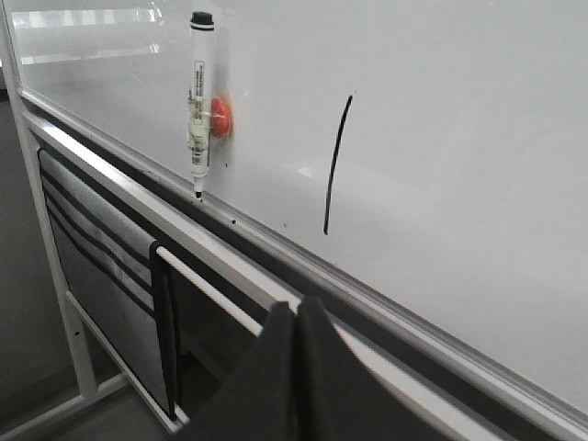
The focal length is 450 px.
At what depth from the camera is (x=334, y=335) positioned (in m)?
0.091

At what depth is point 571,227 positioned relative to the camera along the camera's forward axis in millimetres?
181

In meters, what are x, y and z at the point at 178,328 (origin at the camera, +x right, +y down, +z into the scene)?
(-0.152, 0.150, 0.578)

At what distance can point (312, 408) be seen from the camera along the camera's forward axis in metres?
0.069

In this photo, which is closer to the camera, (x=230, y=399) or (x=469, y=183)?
(x=230, y=399)

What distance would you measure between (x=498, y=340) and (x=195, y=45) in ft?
0.824

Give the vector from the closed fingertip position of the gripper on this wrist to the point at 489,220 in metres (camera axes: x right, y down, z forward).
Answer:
(0.086, -0.028, 0.088)

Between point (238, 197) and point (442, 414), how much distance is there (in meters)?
0.205

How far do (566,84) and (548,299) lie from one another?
89 mm

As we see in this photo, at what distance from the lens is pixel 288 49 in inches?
10.55

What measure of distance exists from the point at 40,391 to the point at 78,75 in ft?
3.065

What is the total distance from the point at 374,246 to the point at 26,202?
2.860ft

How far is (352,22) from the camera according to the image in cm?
23.1

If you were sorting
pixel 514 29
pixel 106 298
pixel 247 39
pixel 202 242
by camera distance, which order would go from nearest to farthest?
pixel 514 29 < pixel 247 39 < pixel 202 242 < pixel 106 298

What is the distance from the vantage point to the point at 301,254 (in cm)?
31.4

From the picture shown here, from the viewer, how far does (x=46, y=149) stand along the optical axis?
0.759 metres

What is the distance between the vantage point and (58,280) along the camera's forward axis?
94.3cm

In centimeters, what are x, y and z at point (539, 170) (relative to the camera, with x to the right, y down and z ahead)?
(9.8, -1.6, 18.4)

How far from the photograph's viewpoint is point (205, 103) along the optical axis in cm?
32.2

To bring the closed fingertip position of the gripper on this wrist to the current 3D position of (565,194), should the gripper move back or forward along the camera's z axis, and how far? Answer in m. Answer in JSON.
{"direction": "forward", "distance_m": 0.063}

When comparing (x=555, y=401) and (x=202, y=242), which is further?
(x=202, y=242)

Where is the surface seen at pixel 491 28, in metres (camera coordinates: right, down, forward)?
(0.079, -0.074, 0.183)

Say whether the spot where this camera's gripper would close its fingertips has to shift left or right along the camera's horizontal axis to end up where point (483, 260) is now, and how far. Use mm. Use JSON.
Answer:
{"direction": "right", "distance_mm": 87}

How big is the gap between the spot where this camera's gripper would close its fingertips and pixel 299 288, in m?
0.212

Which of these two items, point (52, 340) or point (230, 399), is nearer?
point (230, 399)

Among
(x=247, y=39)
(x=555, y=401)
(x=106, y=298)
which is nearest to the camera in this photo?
(x=555, y=401)

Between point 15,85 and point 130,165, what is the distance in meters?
0.403
